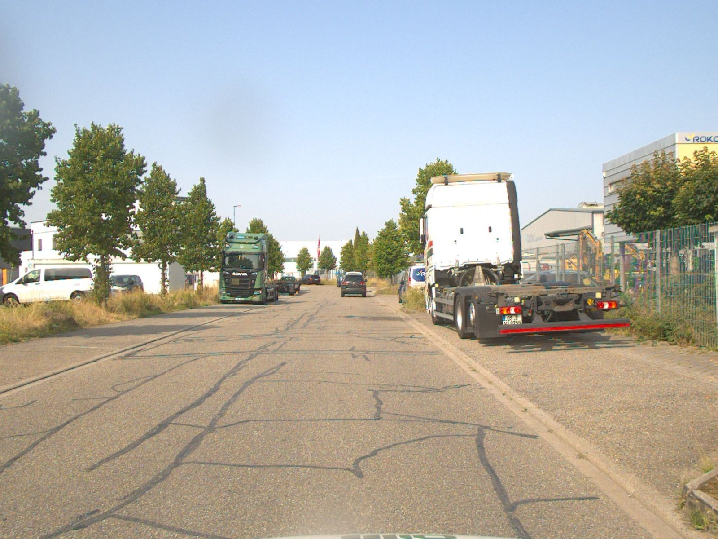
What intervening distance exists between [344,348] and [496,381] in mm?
4719

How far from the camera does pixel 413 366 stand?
11416 millimetres

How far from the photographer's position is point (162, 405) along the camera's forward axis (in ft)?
27.1

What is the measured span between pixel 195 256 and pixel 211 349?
24.9 meters

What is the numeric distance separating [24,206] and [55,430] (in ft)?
37.0

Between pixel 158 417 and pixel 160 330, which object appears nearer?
pixel 158 417

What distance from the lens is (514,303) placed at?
1282cm

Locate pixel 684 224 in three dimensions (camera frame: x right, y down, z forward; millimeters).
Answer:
(7373, -959, 16379)

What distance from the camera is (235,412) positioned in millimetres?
7685

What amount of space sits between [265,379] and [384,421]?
124 inches

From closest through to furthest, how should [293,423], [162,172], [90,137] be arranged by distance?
[293,423]
[90,137]
[162,172]

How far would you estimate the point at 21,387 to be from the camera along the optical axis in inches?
394

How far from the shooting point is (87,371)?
11.6 m

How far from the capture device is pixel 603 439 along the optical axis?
640 centimetres

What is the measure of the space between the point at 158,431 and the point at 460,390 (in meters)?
3.87

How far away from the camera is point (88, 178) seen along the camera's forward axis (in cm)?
2251

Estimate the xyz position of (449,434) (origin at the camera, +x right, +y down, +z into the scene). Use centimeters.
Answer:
(85, 147, 680)

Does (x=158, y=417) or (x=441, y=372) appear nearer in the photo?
(x=158, y=417)

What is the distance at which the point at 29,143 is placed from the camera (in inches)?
620

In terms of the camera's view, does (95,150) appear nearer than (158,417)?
No

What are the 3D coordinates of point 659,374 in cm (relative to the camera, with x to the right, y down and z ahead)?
(393, 132, 949)

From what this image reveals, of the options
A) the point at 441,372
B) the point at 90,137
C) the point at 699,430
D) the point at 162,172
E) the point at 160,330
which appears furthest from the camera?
the point at 162,172

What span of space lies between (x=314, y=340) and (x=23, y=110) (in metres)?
7.98
